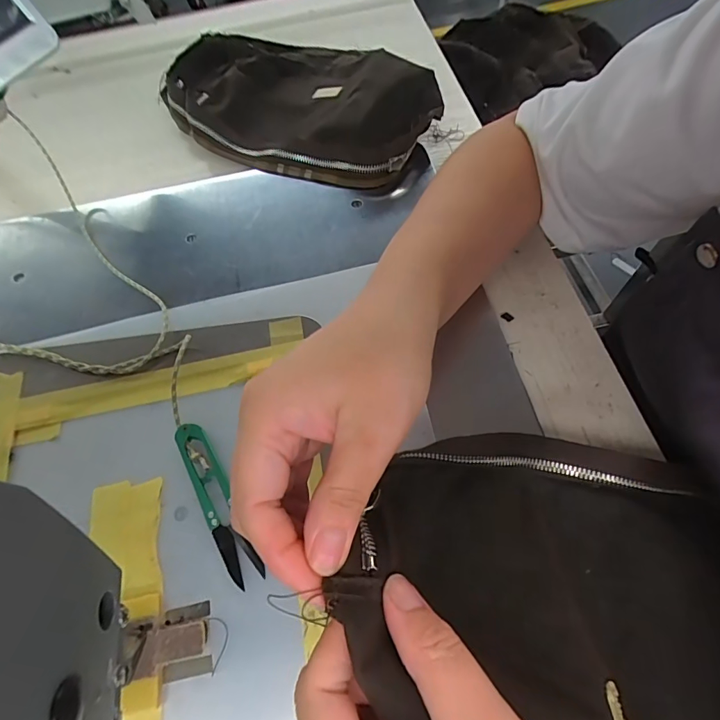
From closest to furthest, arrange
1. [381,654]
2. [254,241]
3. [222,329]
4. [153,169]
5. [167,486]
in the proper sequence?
[381,654] < [167,486] < [222,329] < [254,241] < [153,169]

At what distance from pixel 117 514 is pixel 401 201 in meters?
0.335

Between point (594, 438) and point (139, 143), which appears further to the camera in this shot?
point (139, 143)

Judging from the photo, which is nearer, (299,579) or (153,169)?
(299,579)

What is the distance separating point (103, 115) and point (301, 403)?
54.1 cm

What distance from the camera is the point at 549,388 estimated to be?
0.975ft

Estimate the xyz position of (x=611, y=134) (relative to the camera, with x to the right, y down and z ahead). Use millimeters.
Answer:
(140, -125, 237)

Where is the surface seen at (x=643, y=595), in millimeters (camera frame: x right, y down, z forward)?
(145, 120, 217)

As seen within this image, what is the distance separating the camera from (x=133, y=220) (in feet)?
1.257

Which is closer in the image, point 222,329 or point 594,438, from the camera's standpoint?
point 594,438

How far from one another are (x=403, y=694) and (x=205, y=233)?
0.359 metres

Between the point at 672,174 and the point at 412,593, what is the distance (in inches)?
9.75

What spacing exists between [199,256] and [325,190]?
0.421 feet

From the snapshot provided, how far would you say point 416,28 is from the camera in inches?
20.88

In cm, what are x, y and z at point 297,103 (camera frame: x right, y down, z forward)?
(-6.6, -26.7, 44.5)

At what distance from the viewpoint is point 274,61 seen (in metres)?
0.486

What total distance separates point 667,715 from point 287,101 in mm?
552

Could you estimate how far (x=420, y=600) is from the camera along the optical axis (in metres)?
0.156

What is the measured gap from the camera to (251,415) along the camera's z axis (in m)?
0.154

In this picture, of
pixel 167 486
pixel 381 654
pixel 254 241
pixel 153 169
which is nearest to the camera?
pixel 381 654

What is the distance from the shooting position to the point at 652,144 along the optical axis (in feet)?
0.738

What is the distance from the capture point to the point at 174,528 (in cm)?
26.7

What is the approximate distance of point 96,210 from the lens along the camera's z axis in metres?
0.391
